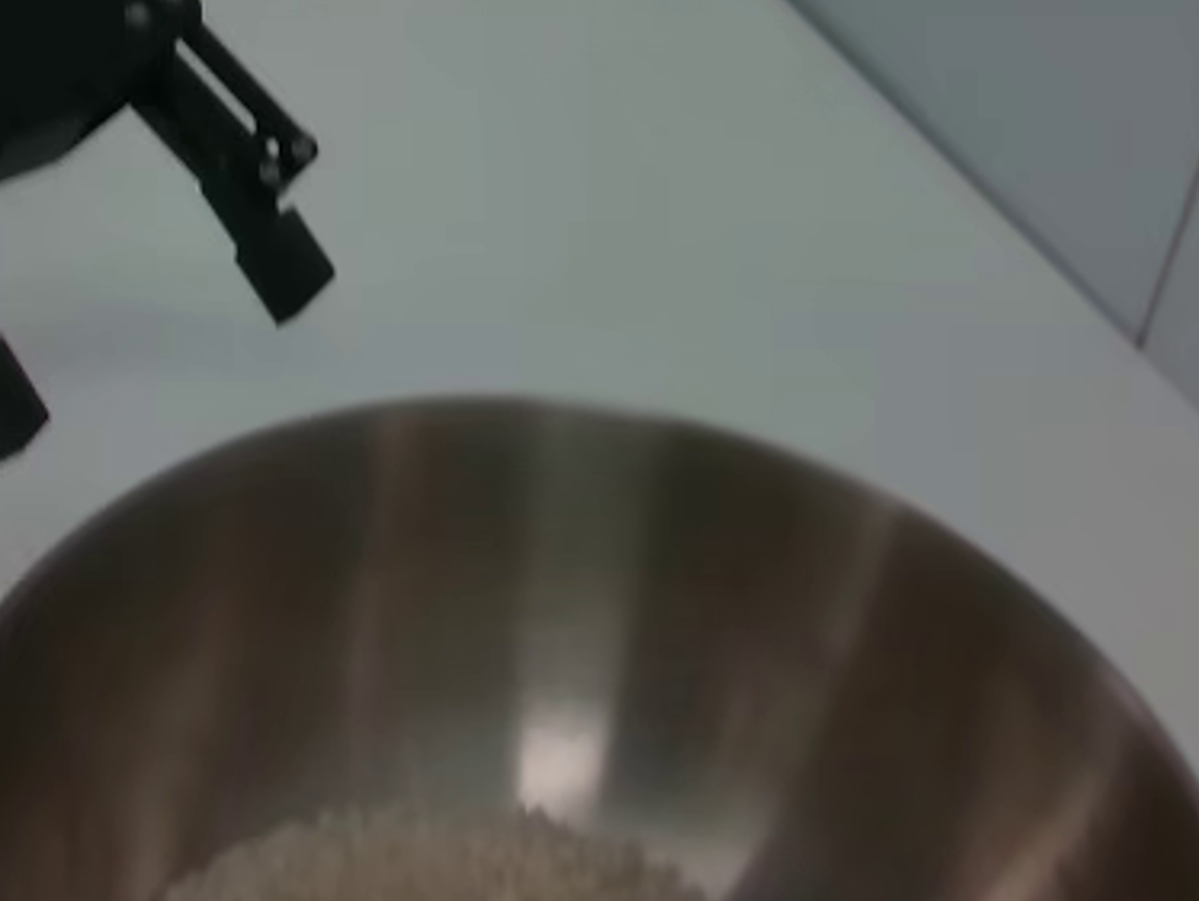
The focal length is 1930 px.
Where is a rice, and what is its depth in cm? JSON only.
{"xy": [395, 873], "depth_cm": 38.0}
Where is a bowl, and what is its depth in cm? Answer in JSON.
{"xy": [668, 636], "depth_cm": 40.1}
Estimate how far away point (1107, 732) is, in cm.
35.1
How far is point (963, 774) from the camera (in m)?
0.372
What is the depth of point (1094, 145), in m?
0.634
